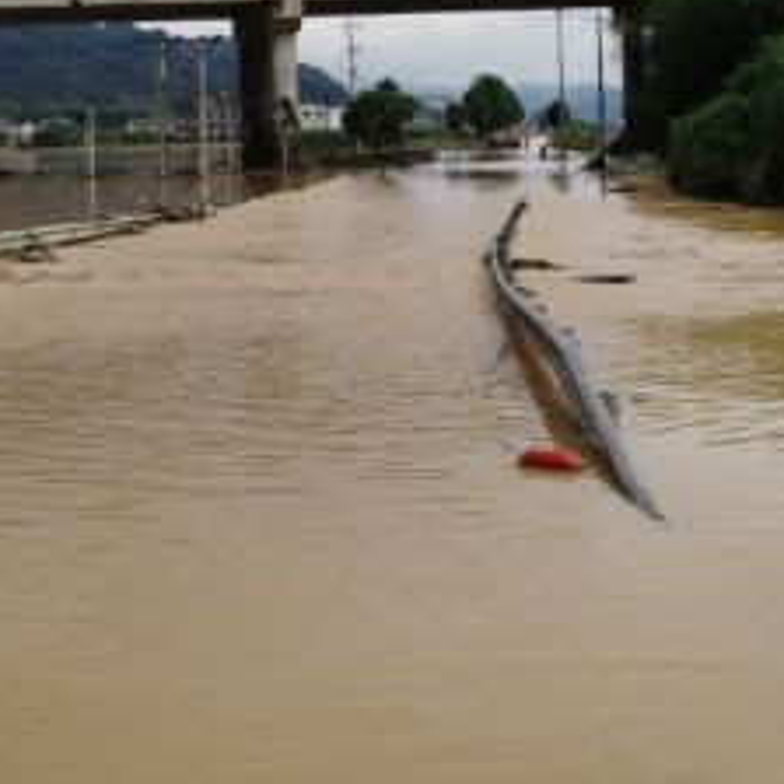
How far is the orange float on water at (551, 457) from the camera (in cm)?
942.2
